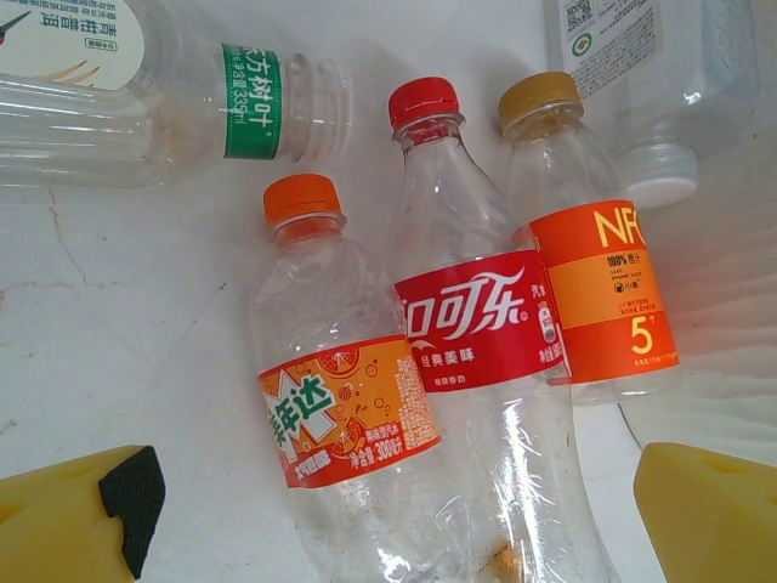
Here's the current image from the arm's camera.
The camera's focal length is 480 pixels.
Query: Camera-frame coordinates of the orange-label bottle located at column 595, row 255 (x forward, y left, z up), in mm?
Result: (203, -88, 15)
Query: Could you work out the 3D offset from the gripper's fingertips to the red label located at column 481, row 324? Three numbers please, in mm, along the camera axes: x forward, y left, z up.
Result: (79, -32, 23)
